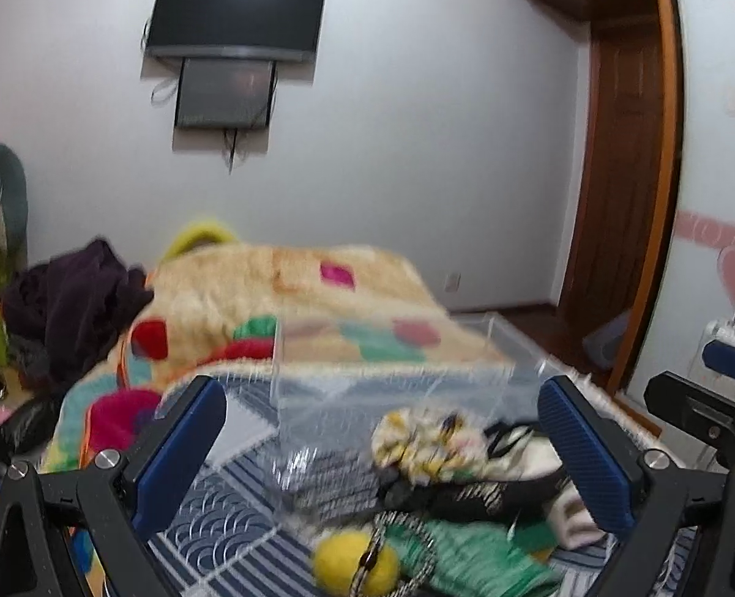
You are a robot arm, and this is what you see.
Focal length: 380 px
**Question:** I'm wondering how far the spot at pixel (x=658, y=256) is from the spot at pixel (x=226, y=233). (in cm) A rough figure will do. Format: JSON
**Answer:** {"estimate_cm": 172}

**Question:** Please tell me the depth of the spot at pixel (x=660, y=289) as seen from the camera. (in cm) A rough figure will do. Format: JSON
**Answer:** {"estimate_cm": 110}

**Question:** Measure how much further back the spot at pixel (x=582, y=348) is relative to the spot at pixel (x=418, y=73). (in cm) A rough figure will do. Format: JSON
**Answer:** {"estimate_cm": 34}

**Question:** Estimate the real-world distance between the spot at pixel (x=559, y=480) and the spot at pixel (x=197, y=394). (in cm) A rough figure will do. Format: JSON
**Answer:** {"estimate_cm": 22}

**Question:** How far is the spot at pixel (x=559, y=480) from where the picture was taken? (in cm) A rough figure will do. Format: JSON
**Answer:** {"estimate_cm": 20}

